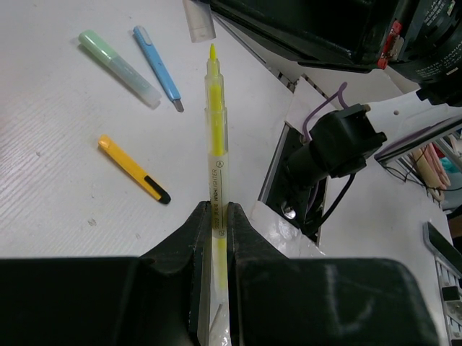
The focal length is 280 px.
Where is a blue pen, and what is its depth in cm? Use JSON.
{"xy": [157, 68], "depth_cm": 39.9}
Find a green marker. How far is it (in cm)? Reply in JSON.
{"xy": [119, 61], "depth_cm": 35.5}
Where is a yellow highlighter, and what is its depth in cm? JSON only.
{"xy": [214, 130], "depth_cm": 12.7}
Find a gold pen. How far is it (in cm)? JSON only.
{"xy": [135, 170], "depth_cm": 31.2}
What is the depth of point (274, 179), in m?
0.450
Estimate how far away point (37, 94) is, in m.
0.293
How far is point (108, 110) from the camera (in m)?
0.334
